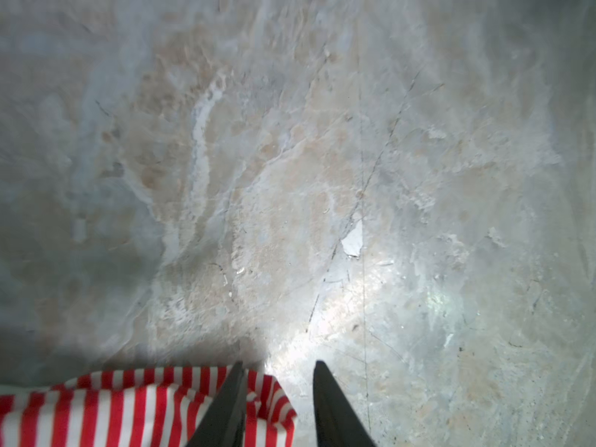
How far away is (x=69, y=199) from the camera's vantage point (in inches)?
4.20

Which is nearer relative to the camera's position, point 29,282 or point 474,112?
point 29,282

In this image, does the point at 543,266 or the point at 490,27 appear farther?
the point at 543,266

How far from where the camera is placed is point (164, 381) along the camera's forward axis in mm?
124

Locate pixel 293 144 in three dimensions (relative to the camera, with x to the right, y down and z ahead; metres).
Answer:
(-0.003, -0.041, 0.139)

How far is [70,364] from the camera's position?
0.372 ft

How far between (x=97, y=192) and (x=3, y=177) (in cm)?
3.4

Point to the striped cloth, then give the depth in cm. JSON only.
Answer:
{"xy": [101, 410], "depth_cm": 9.9}

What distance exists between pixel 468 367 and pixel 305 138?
8.28 inches

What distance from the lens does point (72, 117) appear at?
0.342ft

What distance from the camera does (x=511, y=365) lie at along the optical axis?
225 millimetres

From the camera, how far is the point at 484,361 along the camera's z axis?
21.3 centimetres

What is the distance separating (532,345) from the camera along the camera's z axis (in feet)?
0.757

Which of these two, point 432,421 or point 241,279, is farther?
point 432,421

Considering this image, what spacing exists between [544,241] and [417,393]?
15.5 cm

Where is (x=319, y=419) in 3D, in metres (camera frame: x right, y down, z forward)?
(0.007, 0.060, 0.082)

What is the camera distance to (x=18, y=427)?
8.7cm

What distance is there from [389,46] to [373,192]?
0.260 feet
